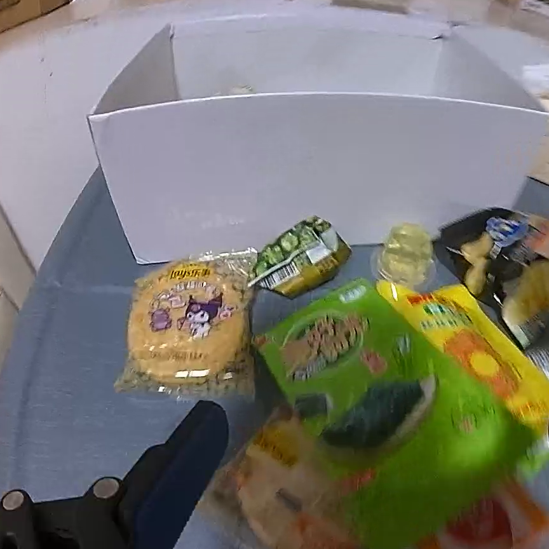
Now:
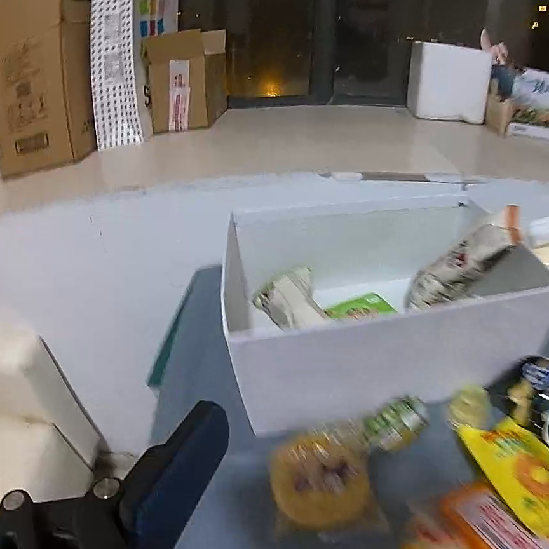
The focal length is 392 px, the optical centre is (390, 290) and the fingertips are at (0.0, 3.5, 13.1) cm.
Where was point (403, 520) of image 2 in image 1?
[279, 390]
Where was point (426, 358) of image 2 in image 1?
[356, 173]
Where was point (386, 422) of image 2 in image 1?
[283, 251]
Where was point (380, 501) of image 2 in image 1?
[254, 356]
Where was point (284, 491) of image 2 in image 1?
[138, 327]
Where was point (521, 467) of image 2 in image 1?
[457, 347]
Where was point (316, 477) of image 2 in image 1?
[180, 312]
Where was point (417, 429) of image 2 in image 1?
[324, 268]
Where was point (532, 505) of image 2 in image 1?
[462, 401]
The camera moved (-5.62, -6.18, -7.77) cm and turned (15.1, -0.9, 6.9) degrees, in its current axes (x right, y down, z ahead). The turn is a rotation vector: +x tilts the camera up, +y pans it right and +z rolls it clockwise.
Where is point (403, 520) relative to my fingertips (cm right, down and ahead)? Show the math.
In image 1: (279, 390)
Lens distortion: large, but it mostly cancels out here
Without the rotation = (279, 390) rotated by (-15.1, 0.9, -6.9) degrees = (294, 524)
Parallax in x = 294 - 403 = -109 px
Pixels from centre = 294 - 390 = -96 px
Depth = (focal length · move right - pixels from centre · move ahead) / parallax = (392 · (-5.62) - (-96) · (-7.77)) / (-109) = (-2203.04 - 745.92) / (-109) = -2948.96 / (-109) = 27.1 cm
Right of the camera ≈ 1.0 cm
Down from the camera ≈ 18.1 cm
Offset = (right, down, depth) - fingertips = (1.0, 18.1, 27.1) - (0.0, 3.5, 13.1) = (1.0, 14.6, 14.0) cm
Would closing now pinch that exact spot? no
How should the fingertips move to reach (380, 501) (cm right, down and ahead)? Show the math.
In image 1: (254, 356)
Lens distortion: large, but it mostly cancels out here
Without the rotation = (254, 356) rotated by (-15.1, 0.9, -6.9) degrees = (265, 487)
Parallax in x = 265 - 380 = -115 px
Pixels from centre = 265 - 390 = -125 px
Depth = (focal length · move right - pixels from centre · move ahead) / parallax = (392 · (-5.62) - (-125) · (-7.77)) / (-115) = (-2203.04 - 971.25) / (-115) = -3174.29 / (-115) = 27.6 cm
Right of the camera ≈ -0.8 cm
Down from the camera ≈ 16.5 cm
Offset = (right, down, depth) - fingertips = (-0.8, 16.5, 27.6) - (0.0, 3.5, 13.1) = (-0.8, 13.0, 14.5) cm
Would closing now pinch that exact spot? no
